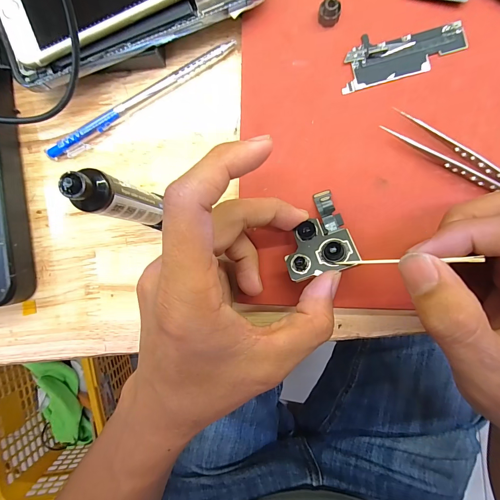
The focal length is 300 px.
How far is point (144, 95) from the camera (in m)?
0.19
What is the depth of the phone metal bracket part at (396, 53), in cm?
17.9
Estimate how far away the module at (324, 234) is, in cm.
17.4
